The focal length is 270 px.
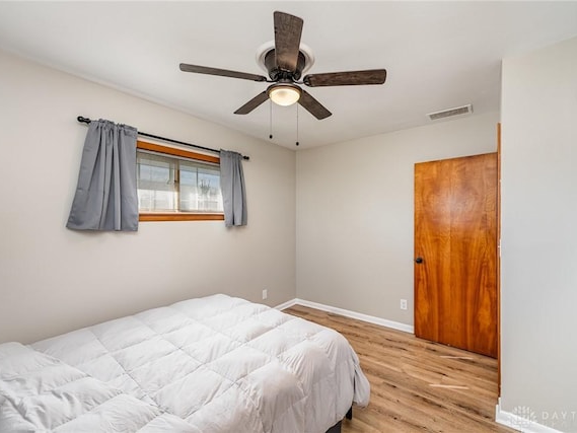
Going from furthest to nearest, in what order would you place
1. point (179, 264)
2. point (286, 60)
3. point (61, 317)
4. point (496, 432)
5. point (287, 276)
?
point (287, 276) > point (179, 264) > point (61, 317) > point (496, 432) > point (286, 60)

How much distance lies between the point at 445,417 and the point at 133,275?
280 cm

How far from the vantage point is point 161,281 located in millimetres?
2748

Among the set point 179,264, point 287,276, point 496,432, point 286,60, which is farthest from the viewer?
point 287,276

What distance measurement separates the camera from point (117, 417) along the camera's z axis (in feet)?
3.58

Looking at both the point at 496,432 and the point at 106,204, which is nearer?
the point at 496,432

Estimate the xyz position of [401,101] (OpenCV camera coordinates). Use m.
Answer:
(1.11, -1.12, 2.62)

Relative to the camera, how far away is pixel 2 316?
1.90 meters

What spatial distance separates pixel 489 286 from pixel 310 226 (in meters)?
2.41

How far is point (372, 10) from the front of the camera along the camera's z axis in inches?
58.5

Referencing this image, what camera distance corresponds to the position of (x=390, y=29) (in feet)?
5.37

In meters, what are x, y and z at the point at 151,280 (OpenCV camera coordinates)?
(-1.34, 0.63, 2.68)

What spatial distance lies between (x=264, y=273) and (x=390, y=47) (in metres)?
3.06

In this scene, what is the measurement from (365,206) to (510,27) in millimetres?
2382

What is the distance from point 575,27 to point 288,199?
133 inches

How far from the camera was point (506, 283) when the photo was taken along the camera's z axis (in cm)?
187

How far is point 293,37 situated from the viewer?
1267mm

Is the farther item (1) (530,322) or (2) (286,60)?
(1) (530,322)

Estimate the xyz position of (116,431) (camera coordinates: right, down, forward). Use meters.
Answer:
(-0.65, 0.81, 1.03)

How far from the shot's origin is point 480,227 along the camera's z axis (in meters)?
2.82

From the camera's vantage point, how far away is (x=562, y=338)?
1.67 meters

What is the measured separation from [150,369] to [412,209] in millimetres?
3100
